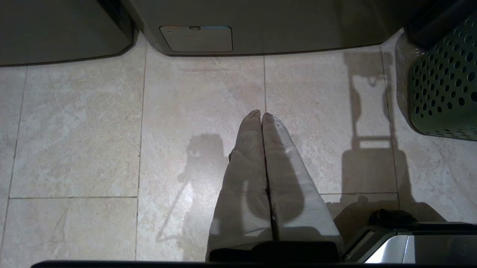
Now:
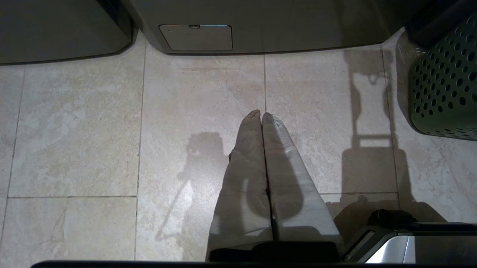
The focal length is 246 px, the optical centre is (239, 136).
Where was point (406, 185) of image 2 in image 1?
[406, 186]
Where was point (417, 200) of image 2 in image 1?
[417, 200]
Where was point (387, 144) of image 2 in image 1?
[387, 145]
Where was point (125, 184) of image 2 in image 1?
[126, 185]
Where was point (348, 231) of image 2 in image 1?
[348, 231]
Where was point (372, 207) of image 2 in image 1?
[372, 207]
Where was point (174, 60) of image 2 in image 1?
[175, 61]
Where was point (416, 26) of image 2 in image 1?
[415, 27]
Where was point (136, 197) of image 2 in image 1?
[137, 198]
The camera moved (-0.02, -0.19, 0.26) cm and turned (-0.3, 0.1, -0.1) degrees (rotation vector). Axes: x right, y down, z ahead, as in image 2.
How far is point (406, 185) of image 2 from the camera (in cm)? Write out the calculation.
In image 1: (406, 186)
Lens distortion: small
Without the rotation = (406, 186) rotated by (0.3, -0.1, 0.1) degrees = (405, 185)
Disparity in x = 405 − 406 = -1 px, too small to triangulate
Depth by eye ≈ 62.0 cm
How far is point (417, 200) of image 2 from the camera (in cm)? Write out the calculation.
In image 1: (417, 200)
Lens distortion: small
Without the rotation = (417, 200) rotated by (0.3, -0.1, 0.1) degrees = (416, 199)
Disparity in x = 416 − 417 = -1 px, too small to triangulate
Depth by eye ≈ 61.4 cm
